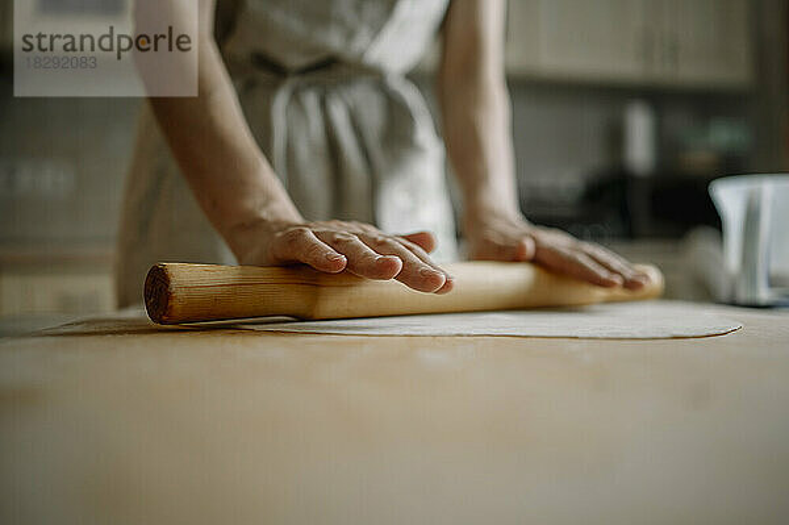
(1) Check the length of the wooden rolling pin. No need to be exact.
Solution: 39 cm
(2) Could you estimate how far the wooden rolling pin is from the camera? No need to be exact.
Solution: 87 cm
